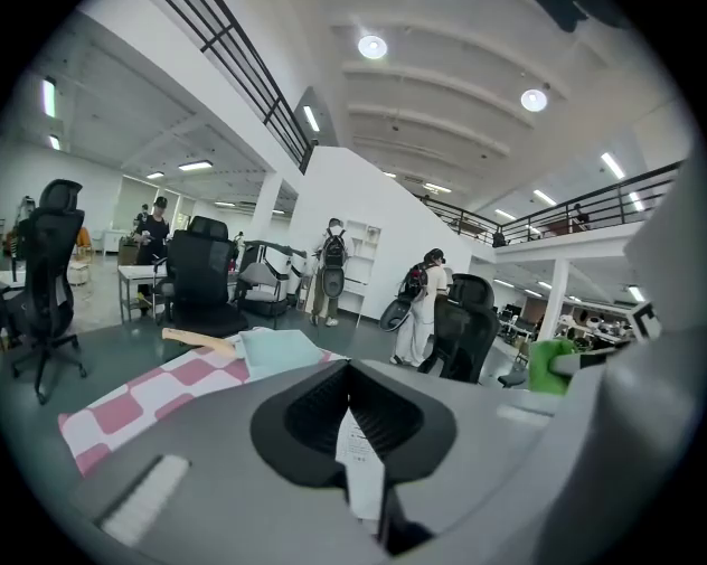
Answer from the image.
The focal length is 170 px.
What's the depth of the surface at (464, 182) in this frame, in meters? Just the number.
5.203
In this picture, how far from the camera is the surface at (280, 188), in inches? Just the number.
128.8
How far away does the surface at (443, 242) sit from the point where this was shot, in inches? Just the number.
123.1
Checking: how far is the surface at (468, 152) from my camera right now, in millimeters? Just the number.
4088
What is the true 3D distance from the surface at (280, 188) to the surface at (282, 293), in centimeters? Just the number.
245.8
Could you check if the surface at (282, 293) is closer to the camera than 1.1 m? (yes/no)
No.
